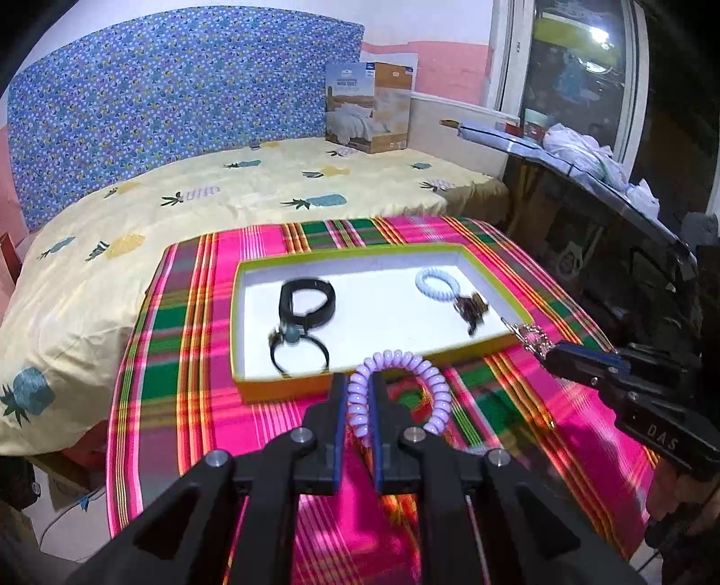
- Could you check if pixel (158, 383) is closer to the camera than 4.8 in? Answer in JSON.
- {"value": false}
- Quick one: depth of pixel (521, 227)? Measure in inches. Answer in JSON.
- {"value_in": 38.6}
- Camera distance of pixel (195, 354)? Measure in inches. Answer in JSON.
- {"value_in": 8.4}
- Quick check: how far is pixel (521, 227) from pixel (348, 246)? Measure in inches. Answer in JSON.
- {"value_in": 38.3}
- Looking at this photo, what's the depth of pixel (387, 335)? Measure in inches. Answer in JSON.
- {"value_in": 10.0}
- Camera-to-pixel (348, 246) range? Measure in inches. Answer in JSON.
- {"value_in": 14.5}
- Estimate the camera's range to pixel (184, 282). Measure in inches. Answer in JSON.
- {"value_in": 11.1}
